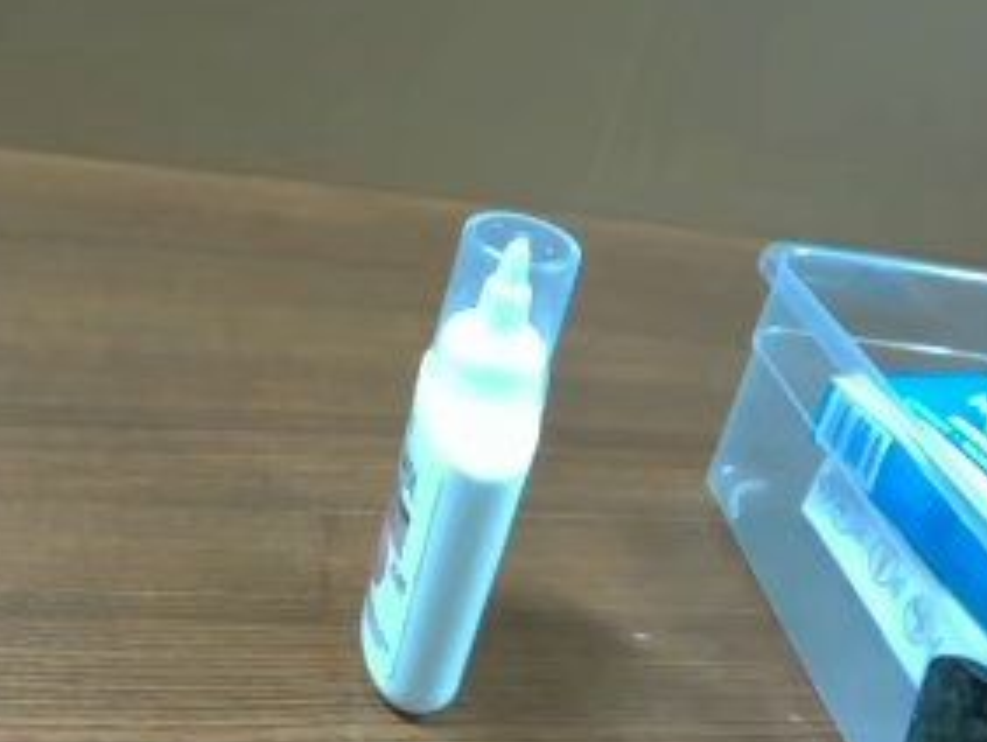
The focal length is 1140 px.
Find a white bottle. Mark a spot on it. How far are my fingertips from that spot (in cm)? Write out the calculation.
Where the fingertips would meet: pixel (355, 712), depth ≈ 9.5 cm
White bottle: pixel (484, 372), depth ≈ 27.5 cm
Forward = object depth - fingertip depth = 27.5 - 9.5 = 18.0 cm
Right of the fingertips ≈ 2.9 cm
Down from the fingertips ≈ -1.9 cm
Total distance = √(forward² + right² + down²) = √(18.0² + 2.9² + (-1.9)²) = 18.3 cm
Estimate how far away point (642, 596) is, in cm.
37.8
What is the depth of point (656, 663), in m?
0.35
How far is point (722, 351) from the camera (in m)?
0.54
